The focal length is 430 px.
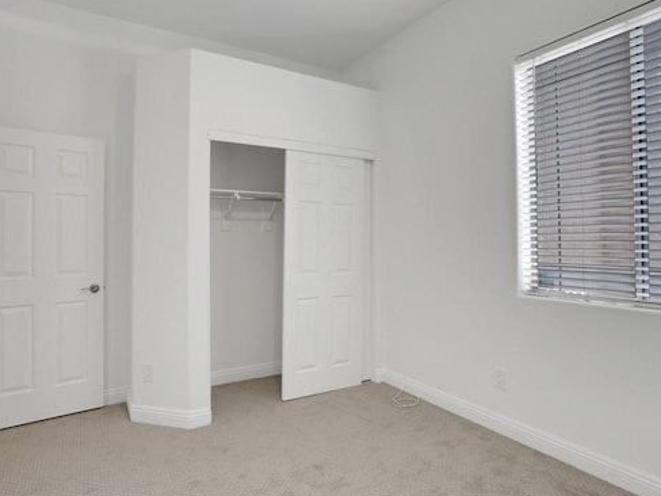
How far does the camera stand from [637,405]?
2.11m

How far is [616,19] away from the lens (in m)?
2.16

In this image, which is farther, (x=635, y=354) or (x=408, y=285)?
(x=408, y=285)

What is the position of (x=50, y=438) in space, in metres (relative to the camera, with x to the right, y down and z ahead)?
(-1.74, 1.18, 2.68)

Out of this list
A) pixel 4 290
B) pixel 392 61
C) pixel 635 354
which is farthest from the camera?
pixel 392 61

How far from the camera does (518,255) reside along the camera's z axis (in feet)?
8.78

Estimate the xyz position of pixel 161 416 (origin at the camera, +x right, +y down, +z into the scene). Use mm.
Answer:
(-1133, 1132, 2904)

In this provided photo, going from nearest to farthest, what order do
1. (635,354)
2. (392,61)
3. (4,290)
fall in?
1. (635,354)
2. (4,290)
3. (392,61)

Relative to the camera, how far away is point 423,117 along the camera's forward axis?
3.38 m

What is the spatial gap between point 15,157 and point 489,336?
3.35 metres

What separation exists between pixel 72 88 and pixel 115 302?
5.29 ft

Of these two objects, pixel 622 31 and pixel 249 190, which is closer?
pixel 622 31

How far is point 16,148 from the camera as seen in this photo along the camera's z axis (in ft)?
9.43

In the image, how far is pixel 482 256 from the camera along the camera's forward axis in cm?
289

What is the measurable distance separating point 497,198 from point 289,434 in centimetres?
200

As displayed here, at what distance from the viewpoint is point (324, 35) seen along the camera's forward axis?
3.66 meters

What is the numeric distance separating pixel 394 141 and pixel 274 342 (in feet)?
6.89

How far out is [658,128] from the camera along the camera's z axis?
2.06m

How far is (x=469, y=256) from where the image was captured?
9.79ft

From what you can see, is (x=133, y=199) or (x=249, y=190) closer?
(x=133, y=199)

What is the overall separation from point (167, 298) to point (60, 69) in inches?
73.2

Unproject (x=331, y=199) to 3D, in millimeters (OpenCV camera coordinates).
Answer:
(4, -391, 3543)

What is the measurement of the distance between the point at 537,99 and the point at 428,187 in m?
0.96
